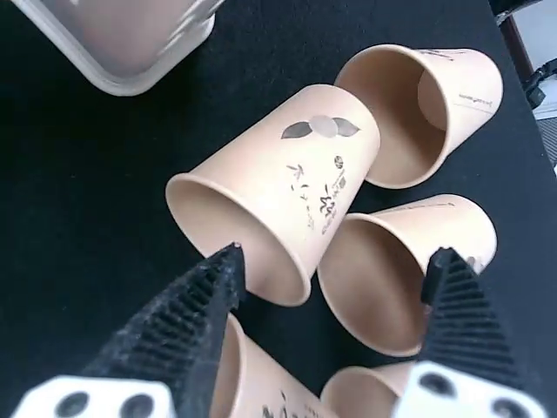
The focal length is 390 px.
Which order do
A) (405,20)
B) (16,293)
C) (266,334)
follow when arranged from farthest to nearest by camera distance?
1. (405,20)
2. (266,334)
3. (16,293)

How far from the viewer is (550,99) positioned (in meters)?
1.374

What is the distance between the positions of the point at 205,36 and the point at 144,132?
60 mm

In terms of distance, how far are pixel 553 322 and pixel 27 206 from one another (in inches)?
17.08

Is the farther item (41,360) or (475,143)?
(475,143)

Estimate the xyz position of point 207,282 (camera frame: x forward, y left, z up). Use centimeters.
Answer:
(11.4, 1.9, -2.3)

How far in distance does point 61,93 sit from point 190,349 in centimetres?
13.7

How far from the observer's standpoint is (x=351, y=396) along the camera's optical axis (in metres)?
0.230

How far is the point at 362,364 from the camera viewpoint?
9.78 inches

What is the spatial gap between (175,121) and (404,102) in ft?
0.483

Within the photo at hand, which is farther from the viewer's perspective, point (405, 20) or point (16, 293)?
point (405, 20)

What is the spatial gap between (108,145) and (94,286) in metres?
0.064

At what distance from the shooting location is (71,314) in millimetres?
171

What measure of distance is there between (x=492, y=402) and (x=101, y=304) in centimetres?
15.7

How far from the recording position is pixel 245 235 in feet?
0.658

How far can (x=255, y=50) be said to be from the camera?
228mm

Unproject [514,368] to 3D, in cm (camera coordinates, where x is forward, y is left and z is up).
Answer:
(8.0, -4.9, -3.3)

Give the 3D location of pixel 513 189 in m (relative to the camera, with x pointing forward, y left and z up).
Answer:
(0.346, -0.209, 0.012)

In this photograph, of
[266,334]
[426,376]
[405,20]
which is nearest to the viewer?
[426,376]

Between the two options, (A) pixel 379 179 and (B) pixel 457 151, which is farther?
(B) pixel 457 151

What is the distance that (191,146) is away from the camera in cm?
20.1

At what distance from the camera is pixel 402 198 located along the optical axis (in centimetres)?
27.8

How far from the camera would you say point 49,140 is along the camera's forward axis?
17.0cm
